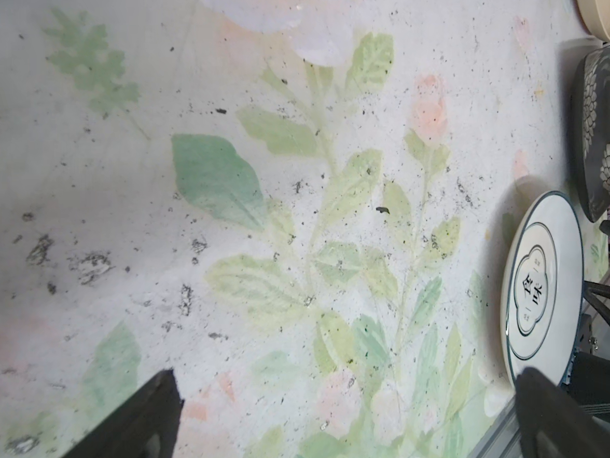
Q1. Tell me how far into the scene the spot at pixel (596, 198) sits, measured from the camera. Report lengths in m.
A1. 0.42m

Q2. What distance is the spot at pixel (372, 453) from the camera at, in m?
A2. 0.24m

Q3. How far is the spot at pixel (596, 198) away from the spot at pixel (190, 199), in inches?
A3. 20in

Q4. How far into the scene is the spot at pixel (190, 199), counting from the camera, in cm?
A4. 16cm

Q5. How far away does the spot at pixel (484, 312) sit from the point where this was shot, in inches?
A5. 12in

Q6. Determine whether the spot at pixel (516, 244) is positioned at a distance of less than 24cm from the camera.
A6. No

